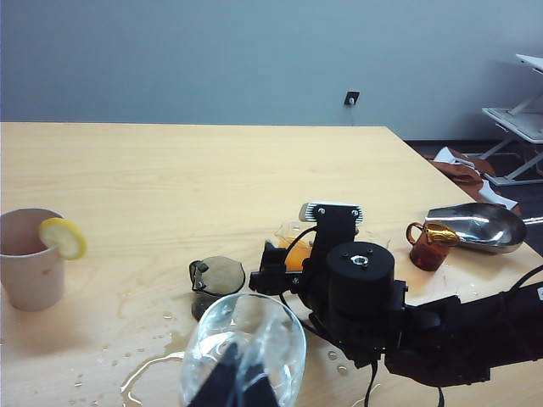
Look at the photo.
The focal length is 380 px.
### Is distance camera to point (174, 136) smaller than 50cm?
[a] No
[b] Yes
a

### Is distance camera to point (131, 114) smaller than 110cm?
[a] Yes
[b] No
b

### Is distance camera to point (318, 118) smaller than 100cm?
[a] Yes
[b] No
b

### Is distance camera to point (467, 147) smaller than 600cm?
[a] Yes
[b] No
a

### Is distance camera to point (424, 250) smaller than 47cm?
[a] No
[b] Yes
a

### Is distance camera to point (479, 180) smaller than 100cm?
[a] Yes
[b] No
b

